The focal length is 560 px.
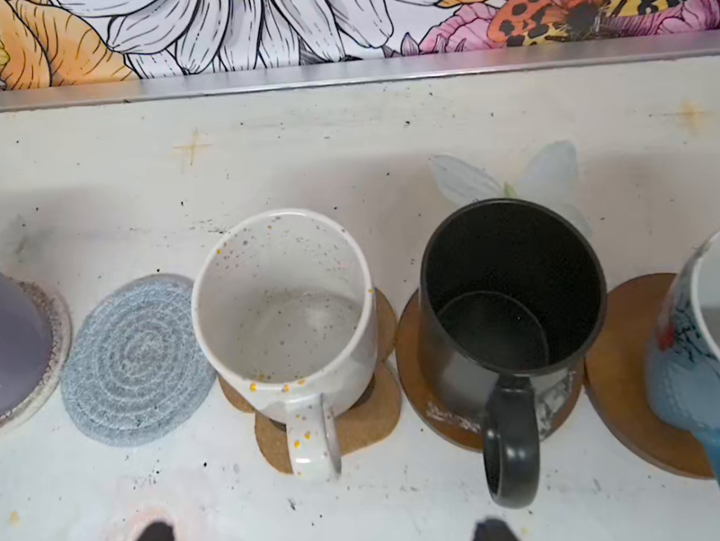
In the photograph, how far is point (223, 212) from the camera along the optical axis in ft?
1.356

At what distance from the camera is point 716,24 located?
471mm

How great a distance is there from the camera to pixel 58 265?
1.334 ft

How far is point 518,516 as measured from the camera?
0.317 metres

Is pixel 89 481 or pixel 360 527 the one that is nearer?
pixel 360 527

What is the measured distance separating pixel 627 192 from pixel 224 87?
1.071 feet

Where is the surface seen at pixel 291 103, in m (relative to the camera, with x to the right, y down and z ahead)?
(-0.059, -0.130, 0.452)

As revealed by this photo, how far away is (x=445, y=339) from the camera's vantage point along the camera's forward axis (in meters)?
0.249

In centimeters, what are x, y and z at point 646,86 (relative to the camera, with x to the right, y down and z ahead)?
(21.6, -13.2, 42.9)

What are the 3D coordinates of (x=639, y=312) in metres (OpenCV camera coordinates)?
(0.166, 0.022, 0.346)

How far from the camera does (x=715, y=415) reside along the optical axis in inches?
10.08

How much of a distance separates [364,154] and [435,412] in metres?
0.190

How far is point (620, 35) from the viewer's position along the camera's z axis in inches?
18.80

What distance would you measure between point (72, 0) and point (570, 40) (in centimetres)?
42.1

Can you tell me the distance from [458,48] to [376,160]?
0.144 meters

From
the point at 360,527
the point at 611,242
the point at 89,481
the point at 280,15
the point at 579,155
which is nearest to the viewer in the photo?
the point at 360,527

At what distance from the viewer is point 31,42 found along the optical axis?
467mm

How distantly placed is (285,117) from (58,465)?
28.4 cm

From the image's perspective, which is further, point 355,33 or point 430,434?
point 355,33

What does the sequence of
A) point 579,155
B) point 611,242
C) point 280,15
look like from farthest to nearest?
point 280,15 → point 579,155 → point 611,242

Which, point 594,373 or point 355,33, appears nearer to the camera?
point 594,373

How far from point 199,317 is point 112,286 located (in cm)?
16.1

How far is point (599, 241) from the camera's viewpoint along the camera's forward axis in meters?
0.380
